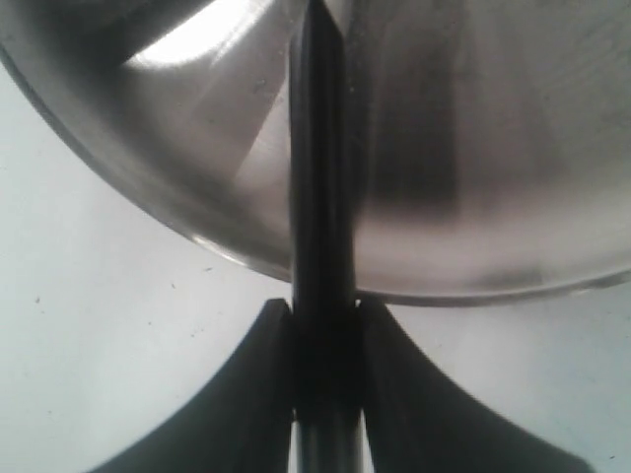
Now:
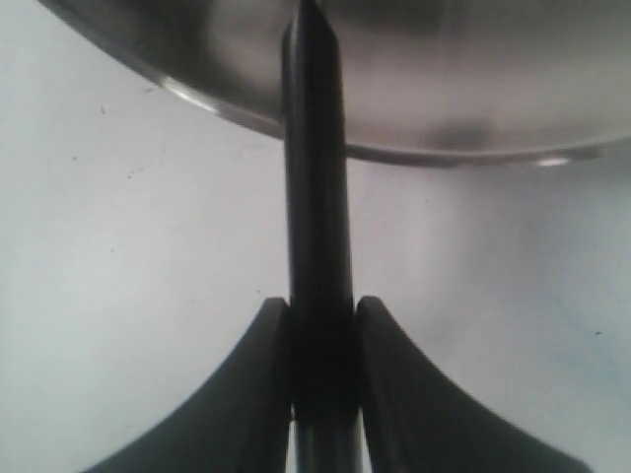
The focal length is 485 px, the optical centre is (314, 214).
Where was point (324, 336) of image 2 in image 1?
on the gripper
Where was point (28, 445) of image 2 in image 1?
out of view
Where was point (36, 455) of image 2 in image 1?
out of view
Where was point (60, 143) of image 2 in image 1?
[142, 319]
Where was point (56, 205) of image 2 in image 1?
[136, 367]
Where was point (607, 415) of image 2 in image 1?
out of view
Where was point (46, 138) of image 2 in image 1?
[131, 315]
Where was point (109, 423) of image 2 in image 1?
out of view
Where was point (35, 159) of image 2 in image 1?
[122, 331]
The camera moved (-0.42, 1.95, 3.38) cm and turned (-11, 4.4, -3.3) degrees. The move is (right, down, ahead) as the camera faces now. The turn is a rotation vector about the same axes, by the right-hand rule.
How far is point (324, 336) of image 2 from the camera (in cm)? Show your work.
Same point in image 1: it moves with the camera, so can't triangulate
Depth ≈ 9.8 cm
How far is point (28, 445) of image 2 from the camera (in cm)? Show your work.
Same point in image 1: out of view, so can't triangulate
Depth ≈ 19.0 cm
